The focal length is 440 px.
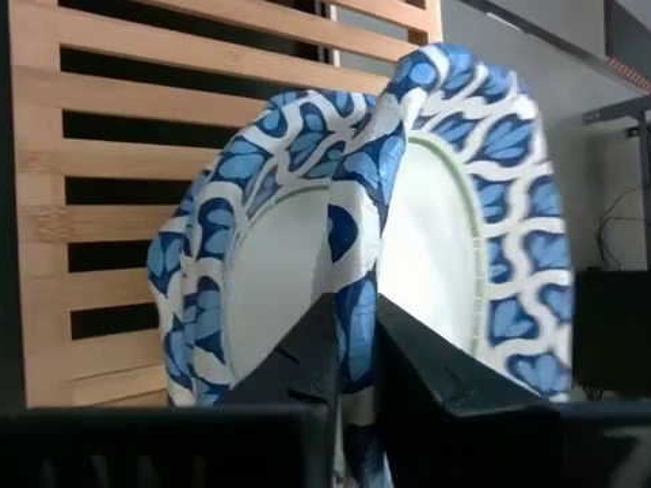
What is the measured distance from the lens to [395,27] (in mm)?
290

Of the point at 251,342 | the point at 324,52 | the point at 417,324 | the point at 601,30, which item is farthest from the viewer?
the point at 601,30

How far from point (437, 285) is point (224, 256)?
78mm

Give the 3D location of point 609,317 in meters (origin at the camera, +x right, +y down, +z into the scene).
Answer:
(1.373, 0.358, 2.136)

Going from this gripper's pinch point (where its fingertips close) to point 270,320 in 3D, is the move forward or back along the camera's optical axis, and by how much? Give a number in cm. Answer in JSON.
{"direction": "forward", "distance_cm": 3.2}

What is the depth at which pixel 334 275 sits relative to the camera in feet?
0.30

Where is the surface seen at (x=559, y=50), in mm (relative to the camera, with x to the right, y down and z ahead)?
(1268, -1047, 2390)

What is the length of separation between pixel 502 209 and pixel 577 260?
8.332 feet

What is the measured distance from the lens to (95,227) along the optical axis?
17.9 centimetres

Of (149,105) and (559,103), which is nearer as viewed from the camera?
(149,105)

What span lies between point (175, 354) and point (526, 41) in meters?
2.55

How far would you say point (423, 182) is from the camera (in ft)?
0.52

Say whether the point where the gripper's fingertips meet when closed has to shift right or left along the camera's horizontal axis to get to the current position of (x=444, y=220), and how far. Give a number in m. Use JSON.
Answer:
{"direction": "right", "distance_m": 0.035}

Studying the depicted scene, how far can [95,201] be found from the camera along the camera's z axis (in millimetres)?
187

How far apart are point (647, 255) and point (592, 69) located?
1.12 meters

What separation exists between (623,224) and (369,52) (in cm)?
280.4

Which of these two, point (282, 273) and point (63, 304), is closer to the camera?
point (282, 273)

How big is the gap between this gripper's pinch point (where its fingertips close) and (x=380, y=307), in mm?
15

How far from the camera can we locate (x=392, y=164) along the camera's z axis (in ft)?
0.32

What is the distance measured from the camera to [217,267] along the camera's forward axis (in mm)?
138

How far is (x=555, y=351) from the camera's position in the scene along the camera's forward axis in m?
0.17

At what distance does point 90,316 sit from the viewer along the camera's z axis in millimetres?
182

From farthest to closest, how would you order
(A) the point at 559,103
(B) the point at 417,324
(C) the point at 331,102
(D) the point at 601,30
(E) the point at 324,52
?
(D) the point at 601,30, (A) the point at 559,103, (E) the point at 324,52, (C) the point at 331,102, (B) the point at 417,324

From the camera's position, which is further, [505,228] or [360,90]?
[360,90]

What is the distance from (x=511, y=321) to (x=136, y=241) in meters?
0.16

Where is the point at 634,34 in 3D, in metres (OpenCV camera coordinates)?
(2.060, -1.398, 2.942)

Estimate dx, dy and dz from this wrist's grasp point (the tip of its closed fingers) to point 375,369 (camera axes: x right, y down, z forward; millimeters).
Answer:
(0, 7, -21)
